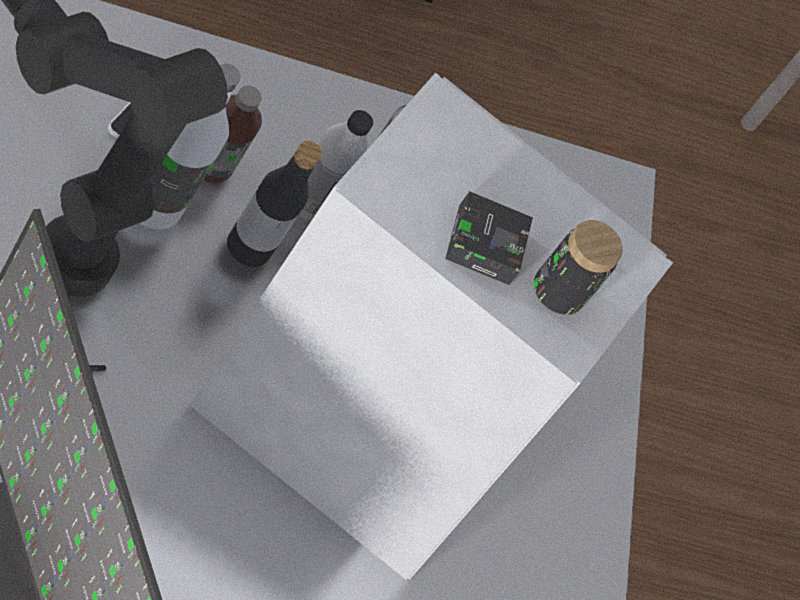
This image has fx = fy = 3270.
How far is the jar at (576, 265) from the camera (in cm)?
349.9
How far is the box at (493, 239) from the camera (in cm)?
348.5
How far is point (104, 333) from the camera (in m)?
3.947
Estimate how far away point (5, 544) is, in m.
3.751
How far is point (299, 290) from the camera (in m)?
3.672
